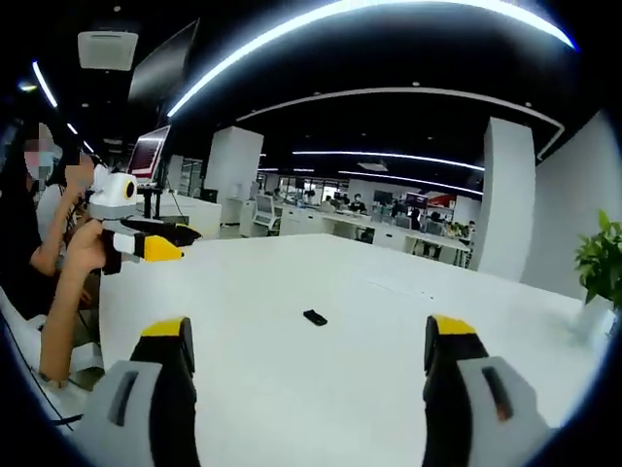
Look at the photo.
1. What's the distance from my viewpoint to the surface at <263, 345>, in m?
0.236 m.
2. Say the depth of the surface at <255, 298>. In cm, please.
Looks like 35.9 cm.
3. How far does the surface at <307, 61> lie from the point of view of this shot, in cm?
Maybe 206.4 cm.
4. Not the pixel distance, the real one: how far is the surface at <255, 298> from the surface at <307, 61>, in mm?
roughly 2994 mm
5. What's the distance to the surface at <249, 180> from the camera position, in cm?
The surface at <249, 180> sits about 488.1 cm away.
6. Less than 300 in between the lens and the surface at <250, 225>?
Yes.
